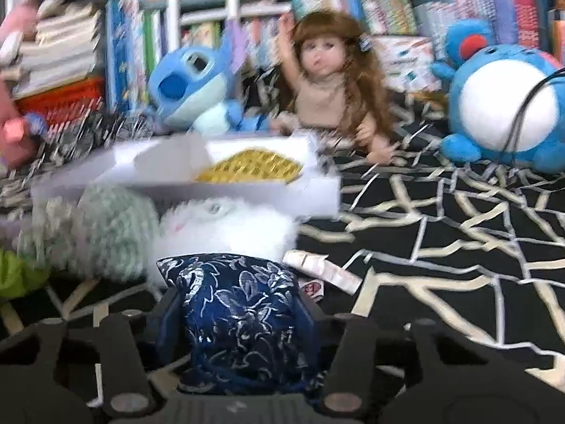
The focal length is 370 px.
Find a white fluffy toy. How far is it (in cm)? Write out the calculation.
Pixel: (223, 226)
Endpoints: (152, 248), (293, 219)
Apparent span = √((293 - 152)² + (248 - 219)²) = 144 px
Real span ≈ 9.2 cm
Depth = focal length · real span / apparent span = 370 · 9.2 / 144 = 23.6 cm
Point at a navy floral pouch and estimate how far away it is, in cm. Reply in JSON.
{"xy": [237, 299], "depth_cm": 14.3}
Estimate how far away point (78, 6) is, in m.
0.616
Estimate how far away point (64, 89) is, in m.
0.634
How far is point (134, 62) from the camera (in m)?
0.638
